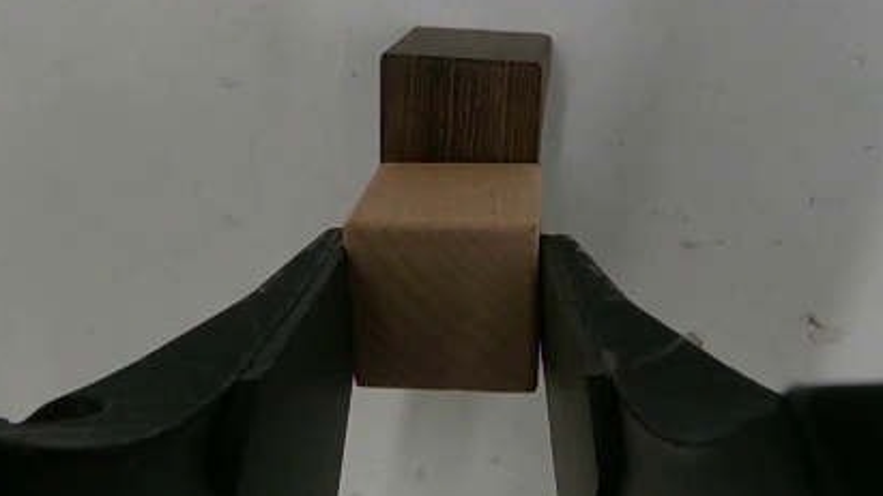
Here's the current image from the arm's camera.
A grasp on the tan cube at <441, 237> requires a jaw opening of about 3 cm.
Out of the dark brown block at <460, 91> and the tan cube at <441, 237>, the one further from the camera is the dark brown block.
